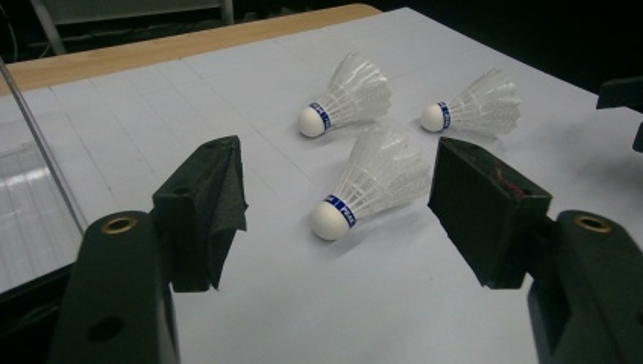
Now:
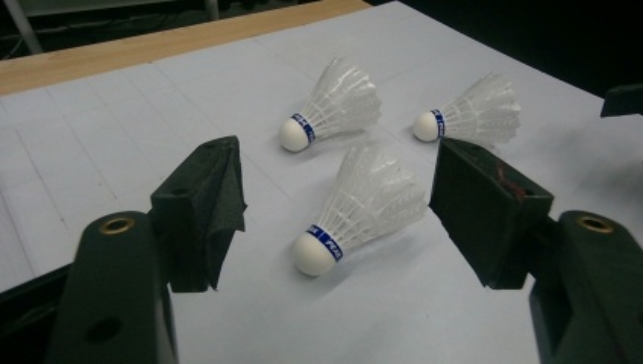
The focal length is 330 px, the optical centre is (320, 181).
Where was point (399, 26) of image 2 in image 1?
[409, 30]
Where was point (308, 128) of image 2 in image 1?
[325, 115]
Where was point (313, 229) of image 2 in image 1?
[329, 198]
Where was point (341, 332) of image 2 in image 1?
[354, 288]
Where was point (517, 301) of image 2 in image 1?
hidden
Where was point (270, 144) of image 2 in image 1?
[289, 131]
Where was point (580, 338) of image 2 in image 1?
on the gripper
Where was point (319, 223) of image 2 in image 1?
[334, 193]
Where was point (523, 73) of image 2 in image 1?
[528, 74]
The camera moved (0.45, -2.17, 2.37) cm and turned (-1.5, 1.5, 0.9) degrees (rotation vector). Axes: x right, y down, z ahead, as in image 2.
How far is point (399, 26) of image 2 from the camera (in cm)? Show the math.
In image 1: (409, 30)
Lens distortion: small
Corrected for the turn = (409, 30) rotated by (1.5, -1.5, -0.9) degrees = (398, 19)
Disparity in y = 19 - 26 = -7 px, too small to triangulate
Estimated depth ≈ 46.8 cm
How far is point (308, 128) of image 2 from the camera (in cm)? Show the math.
In image 1: (325, 115)
Lens distortion: small
Corrected for the turn = (325, 115) rotated by (1.5, -1.5, -0.9) degrees = (315, 106)
Disparity in y = 106 - 128 = -22 px
Pixels from centre = 106 - 181 = -75 px
Depth = (focal length · move down - pixels from centre · move ahead) / disparity = (330 · (-2.17) - (-75) · 2.37) / (-22) = (-716.1 - (-177.75)) / (-22) = -538.35 / (-22) = 24.5 cm
